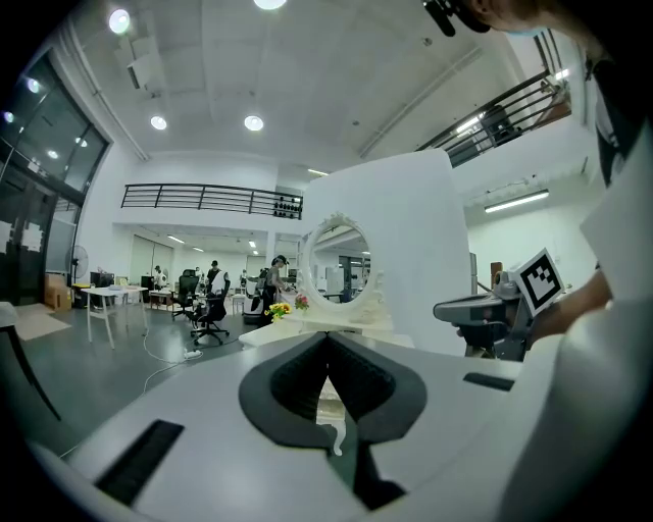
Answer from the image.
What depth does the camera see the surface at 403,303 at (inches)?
43.4
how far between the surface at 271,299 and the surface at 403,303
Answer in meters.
2.343
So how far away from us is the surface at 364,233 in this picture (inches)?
39.9
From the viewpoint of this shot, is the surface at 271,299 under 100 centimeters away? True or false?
false
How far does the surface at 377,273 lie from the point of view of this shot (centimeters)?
96.6
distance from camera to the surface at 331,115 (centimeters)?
345.1
